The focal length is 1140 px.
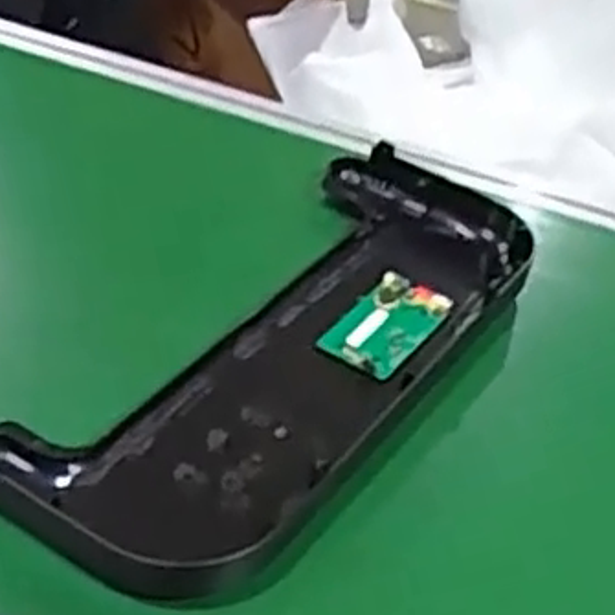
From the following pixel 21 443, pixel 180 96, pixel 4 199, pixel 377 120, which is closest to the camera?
pixel 21 443

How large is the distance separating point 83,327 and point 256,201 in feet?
1.05

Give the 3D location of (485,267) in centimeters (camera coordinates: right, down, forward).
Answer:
(15.0, -3.4, 97.1)

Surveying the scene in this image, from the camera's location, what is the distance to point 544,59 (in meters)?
1.54

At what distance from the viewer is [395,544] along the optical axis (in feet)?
2.45

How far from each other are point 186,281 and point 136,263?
0.06m

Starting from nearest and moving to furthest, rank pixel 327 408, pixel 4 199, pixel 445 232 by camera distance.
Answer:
pixel 327 408, pixel 445 232, pixel 4 199

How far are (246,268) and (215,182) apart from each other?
13.8 centimetres

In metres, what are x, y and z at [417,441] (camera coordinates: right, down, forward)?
(0.076, 0.093, 0.787)

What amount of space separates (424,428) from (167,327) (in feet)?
2.20

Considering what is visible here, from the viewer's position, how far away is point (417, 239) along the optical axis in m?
1.00

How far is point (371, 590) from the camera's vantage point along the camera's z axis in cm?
71.8

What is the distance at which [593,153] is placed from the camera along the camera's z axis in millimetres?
1499

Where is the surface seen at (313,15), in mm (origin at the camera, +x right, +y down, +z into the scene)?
(7, -412, 1641)

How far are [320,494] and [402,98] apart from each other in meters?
0.93

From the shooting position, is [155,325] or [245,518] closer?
[245,518]

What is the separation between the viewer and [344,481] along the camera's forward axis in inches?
28.25

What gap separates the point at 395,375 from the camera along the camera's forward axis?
0.82 m

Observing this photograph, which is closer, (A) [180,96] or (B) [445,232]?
(B) [445,232]

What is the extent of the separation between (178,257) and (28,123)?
0.23m

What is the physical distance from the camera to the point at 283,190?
1.20 m

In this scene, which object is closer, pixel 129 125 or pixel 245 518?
pixel 245 518

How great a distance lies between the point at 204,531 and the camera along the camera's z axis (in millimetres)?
739
